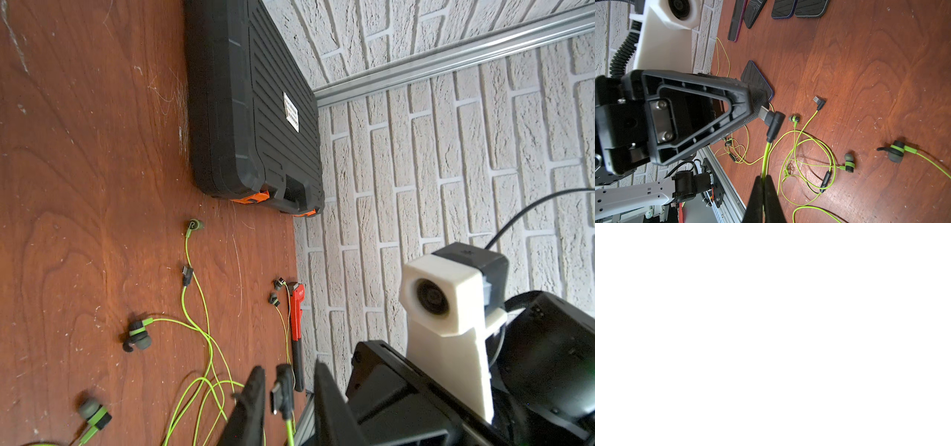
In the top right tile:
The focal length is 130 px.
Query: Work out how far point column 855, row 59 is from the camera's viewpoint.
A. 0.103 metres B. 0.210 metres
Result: B
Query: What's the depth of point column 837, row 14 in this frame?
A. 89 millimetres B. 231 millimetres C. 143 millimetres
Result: B
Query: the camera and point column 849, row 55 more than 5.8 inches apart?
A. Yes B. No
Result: A
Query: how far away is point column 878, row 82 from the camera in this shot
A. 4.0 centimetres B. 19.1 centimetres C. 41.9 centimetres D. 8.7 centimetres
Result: B
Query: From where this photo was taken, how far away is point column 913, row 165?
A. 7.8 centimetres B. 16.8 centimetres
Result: B
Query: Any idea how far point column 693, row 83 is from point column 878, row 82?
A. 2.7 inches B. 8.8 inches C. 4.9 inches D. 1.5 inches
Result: B
